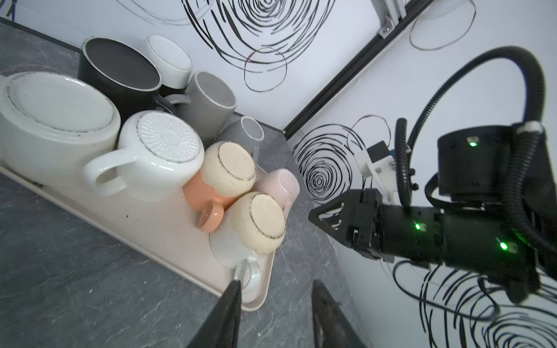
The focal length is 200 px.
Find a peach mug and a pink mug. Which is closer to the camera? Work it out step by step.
Peach mug: pixel (226, 171), depth ≈ 26.8 cm
Pink mug: pixel (280, 187), depth ≈ 32.6 cm
Comparison: 26.8 < 32.6
Closer to the camera: peach mug
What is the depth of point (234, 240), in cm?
26.3
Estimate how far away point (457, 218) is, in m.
0.184
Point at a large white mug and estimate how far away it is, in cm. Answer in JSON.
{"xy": [54, 120], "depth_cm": 17.3}
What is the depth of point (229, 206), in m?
0.304
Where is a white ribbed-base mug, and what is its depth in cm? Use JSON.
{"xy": [163, 153], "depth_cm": 22.3}
